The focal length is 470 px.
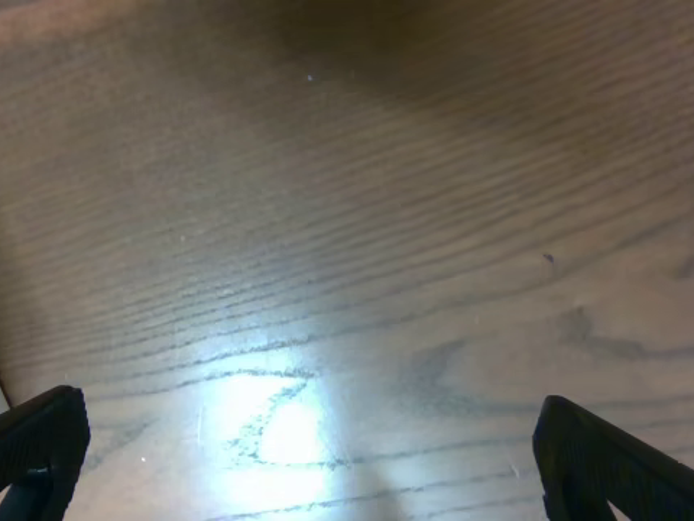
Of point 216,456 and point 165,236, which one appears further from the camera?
point 216,456

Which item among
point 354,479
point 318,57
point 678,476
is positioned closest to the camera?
point 678,476

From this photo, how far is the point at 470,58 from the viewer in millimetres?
201

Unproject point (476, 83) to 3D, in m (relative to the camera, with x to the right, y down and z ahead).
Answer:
(0.054, -0.075, 0.204)

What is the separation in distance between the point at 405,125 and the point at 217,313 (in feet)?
0.397

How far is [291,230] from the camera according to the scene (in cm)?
21.2

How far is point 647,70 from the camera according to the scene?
20.6cm

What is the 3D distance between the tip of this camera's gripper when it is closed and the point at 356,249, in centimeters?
12.8

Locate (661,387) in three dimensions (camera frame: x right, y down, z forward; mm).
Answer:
(149, 60, 236)

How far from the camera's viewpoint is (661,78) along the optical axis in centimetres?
20.7

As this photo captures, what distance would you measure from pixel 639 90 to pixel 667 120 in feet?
0.059

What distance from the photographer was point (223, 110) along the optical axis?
200 millimetres

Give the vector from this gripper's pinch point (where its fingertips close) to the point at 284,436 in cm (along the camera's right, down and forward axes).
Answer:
(-2.3, 5.4, 13.9)

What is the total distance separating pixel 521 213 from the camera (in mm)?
216

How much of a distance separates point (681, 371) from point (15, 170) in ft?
1.065

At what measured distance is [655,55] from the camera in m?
0.205

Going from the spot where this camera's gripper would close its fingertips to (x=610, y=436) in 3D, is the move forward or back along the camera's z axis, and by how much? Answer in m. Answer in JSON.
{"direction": "back", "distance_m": 0.017}

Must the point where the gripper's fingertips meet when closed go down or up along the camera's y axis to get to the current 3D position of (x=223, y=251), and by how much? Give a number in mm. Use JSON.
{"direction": "up", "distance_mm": 39}

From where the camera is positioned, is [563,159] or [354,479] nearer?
[563,159]

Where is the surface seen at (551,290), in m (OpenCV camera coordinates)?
(0.093, 0.014, 0.224)

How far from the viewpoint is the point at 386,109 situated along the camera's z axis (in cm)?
20.4

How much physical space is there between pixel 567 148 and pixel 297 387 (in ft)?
0.536

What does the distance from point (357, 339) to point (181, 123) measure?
0.127m

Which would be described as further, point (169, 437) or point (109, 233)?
point (169, 437)

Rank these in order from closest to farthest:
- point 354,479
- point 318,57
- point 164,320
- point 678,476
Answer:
point 678,476, point 318,57, point 164,320, point 354,479

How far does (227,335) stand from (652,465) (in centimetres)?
18.2

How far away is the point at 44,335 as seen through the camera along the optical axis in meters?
0.217
